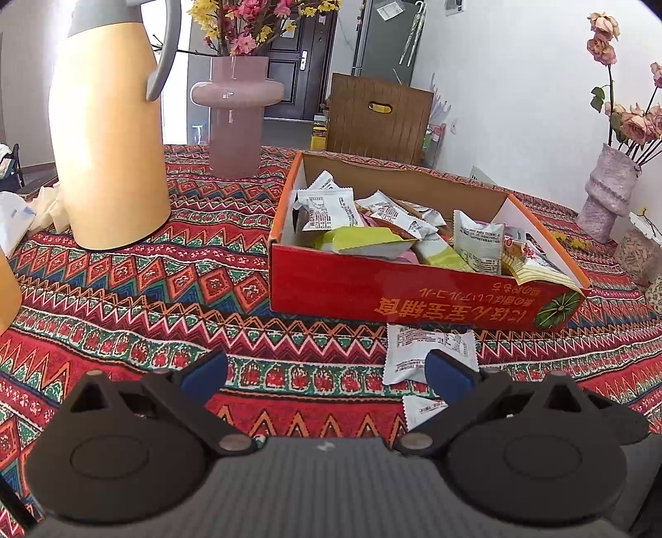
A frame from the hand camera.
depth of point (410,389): 21.4 cm
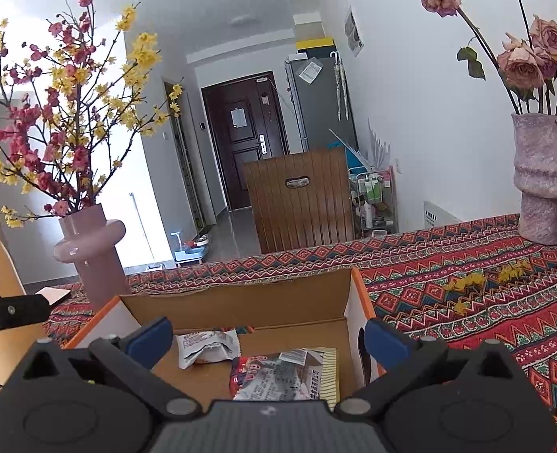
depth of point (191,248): 289.4 cm
